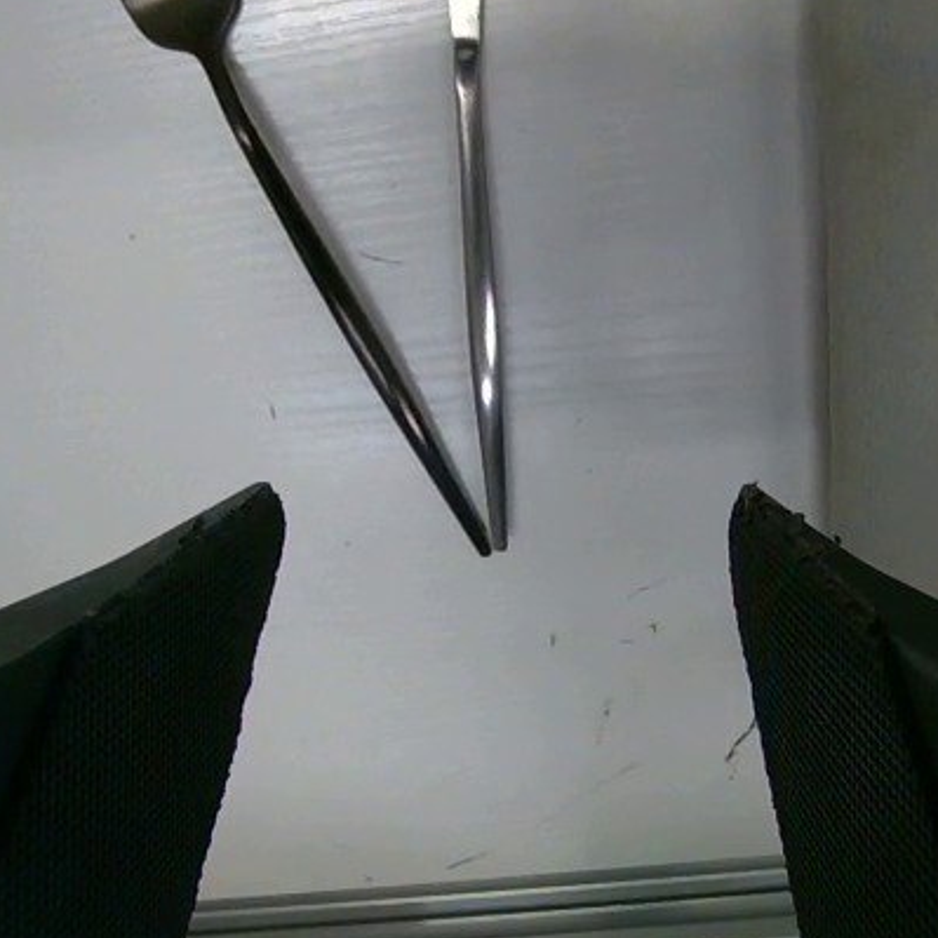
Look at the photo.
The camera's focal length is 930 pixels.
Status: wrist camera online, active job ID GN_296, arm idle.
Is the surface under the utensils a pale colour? Yes, the surface is whitish.
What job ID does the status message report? GN_296
how far ahead along the gripper direction is the fork located at x=248, y=132
Report lengths in m. Just the number. 0.106
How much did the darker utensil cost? I can't tell its price from the photo.
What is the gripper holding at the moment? It isn't holding anything; its two fingers are apart with nothing gripped between them.
